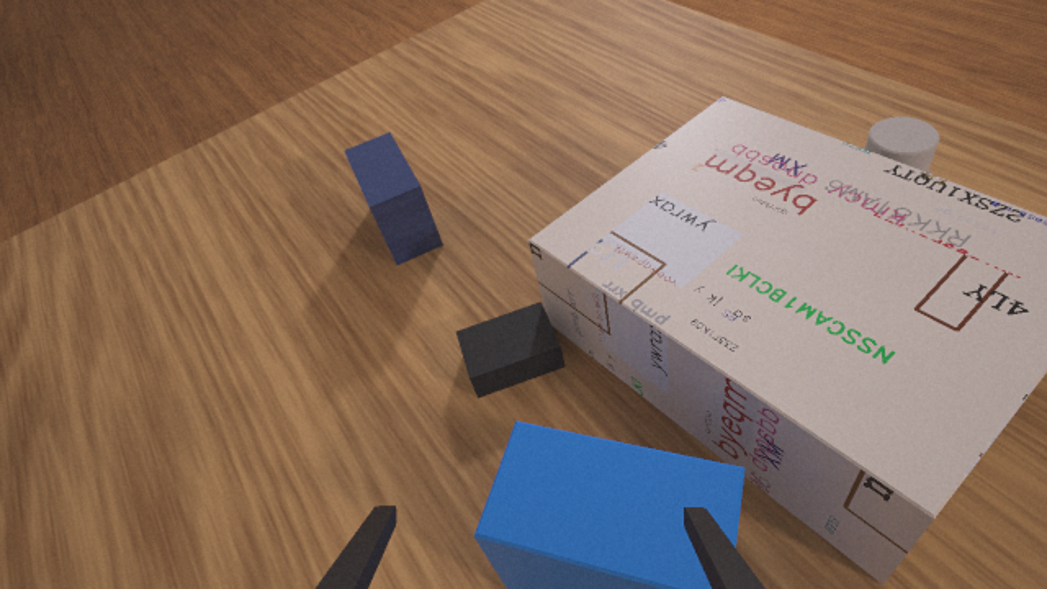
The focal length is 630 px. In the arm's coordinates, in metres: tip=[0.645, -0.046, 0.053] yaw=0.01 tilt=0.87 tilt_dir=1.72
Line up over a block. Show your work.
Block: at (601, 512)
Going straight down, the gripper lands: below the picture
Offset right in the picture ~ 0.010 m
Offset up in the picture ~ 0.028 m
Picture right, in the arm's axes = (cos(yaw), sin(yaw)) = (cos(0.01), sin(0.01)) = (1.000, 0.010)
Picture up, in the arm's axes = (-sin(yaw), cos(yaw)) = (-0.010, 1.000)
Move = offset right * picture right + offset up * picture up = 0.010 * (1.000, 0.010) + 0.028 * (-0.010, 1.000) = (0.010, 0.028) m
Target = tip + move = (0.645, -0.046) + (0.010, 0.028) = (0.655, -0.018) m
Length of the move = sqrt(0.010**2 + 0.028**2) = 0.030 m
Already lined up (within 0.02 m)? 0.030 >= 0.02, so no
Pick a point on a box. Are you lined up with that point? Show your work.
Box: at (808, 316)
Going straight down, the gripper lands: below the picture
Offset right in the picture ~ 0.095 m
Offset up in the picture ~ 0.100 m
Picture right, in the arm's axes = (cos(yaw), sin(yaw)) = (cos(0.01), sin(0.01)) = (1.000, 0.010)
Picture up, in the arm's axes = (-sin(yaw), cos(yaw)) = (-0.010, 1.000)
Move = offset right * picture right + offset up * picture up = 0.095 * (1.000, 0.010) + 0.100 * (-0.010, 1.000) = (0.094, 0.101) m
Target = tip + move = (0.645, -0.046) + (0.094, 0.101) = (0.739, 0.055) m
Length of the move = sqrt(0.094**2 + 0.101**2) = 0.138 m
Lined up (within 0.02 m)? 0.138 >= 0.02, so no
